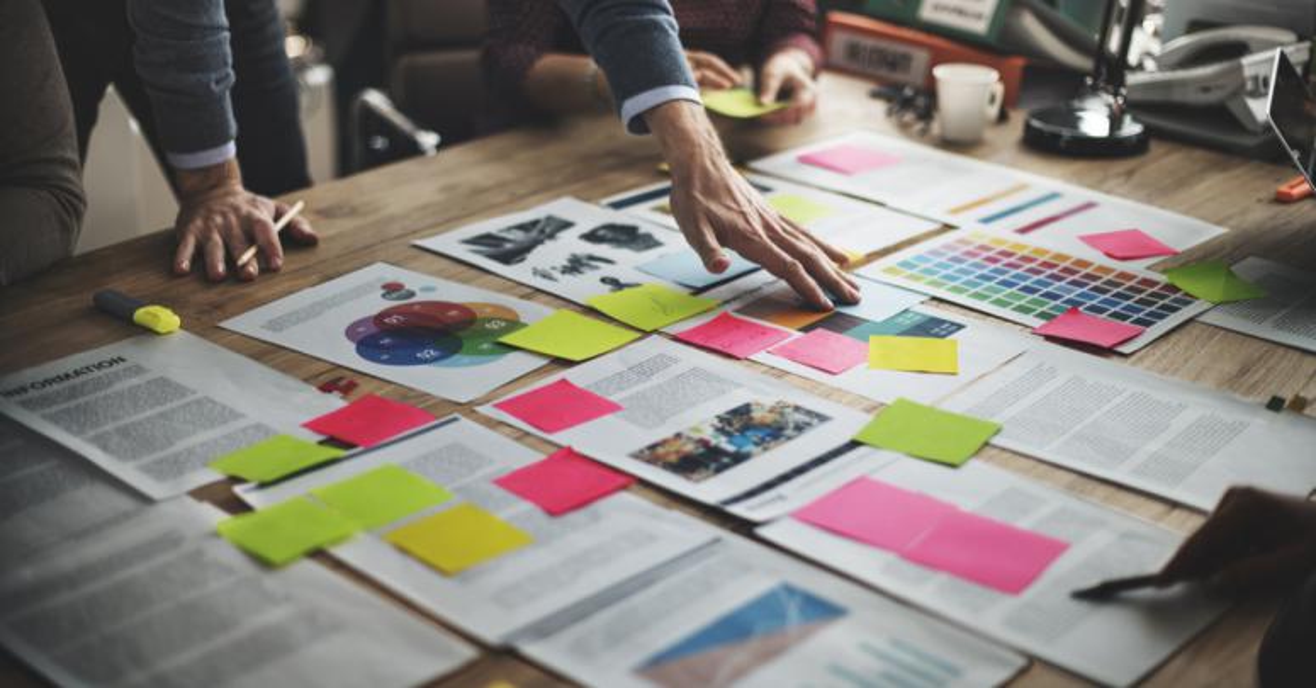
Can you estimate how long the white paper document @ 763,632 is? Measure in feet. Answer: 1.0 feet
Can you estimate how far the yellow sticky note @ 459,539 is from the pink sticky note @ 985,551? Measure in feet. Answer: 1.1 feet
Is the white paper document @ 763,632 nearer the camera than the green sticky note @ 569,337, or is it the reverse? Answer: the white paper document
